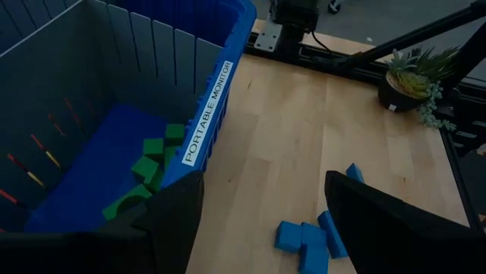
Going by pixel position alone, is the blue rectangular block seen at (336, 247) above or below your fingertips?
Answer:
below
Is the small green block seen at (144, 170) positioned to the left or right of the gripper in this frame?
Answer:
left
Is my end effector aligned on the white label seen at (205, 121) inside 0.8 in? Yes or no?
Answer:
no
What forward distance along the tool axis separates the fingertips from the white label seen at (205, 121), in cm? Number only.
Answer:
10.7
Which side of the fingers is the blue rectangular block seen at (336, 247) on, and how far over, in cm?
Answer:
right by 11.4
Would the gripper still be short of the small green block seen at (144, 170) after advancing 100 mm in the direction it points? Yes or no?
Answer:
yes
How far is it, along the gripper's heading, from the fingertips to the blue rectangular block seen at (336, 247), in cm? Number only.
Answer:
16.5
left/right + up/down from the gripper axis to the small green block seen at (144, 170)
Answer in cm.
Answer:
left by 15.8 and down by 11.0
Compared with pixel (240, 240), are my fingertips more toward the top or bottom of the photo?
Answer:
top
